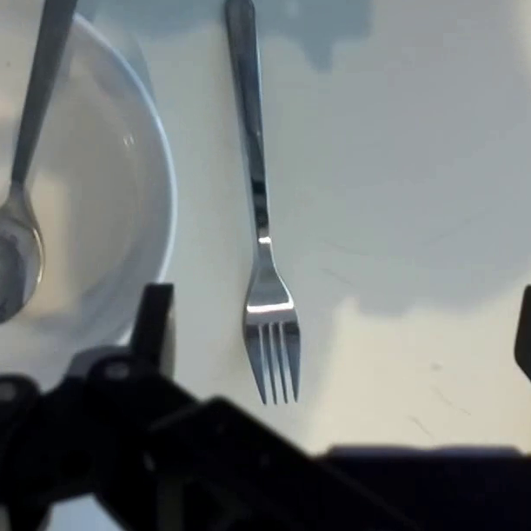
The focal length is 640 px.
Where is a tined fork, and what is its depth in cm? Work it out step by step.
Pixel: (261, 199)
Opposite edges: (225, 1), (281, 403)
Size in pixels = sqrt((281 - 225)**2 + (403 - 1)**2) = 406 px
Physical size ~ 19.7 cm
Depth = focal length * physical size / size in pixels = 640 * 19.7 / 406 = 31.1 cm
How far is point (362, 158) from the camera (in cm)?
30.5
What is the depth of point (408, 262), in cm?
31.5
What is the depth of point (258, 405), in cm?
32.7
